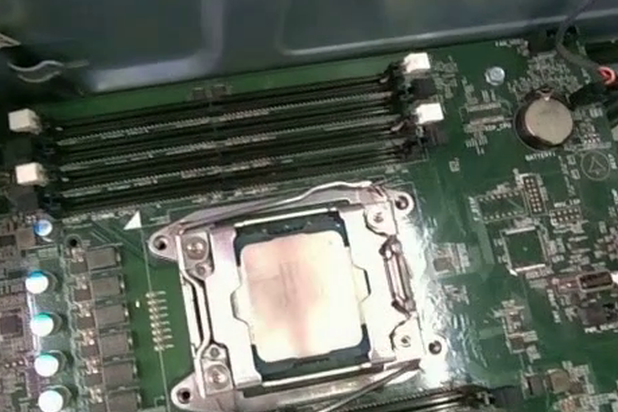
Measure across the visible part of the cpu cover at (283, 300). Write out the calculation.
True span ≈ 8.4 cm
Edge pixels: (187, 320), (410, 275)
Span in pixels = √((410 - 187)² + (320 - 275)²) = 227 px
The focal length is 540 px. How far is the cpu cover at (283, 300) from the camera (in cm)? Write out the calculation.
Depth = focal length × true span / span in pixels = 540 × 8.4 / 227 = 20.0 cm
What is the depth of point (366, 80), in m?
0.212
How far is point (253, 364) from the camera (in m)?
0.189
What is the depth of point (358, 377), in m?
0.193
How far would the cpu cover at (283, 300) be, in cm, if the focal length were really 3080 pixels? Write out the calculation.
Depth = focal length × true span / span in pixels = 3080 × 8.4 / 227 = 114.0 cm
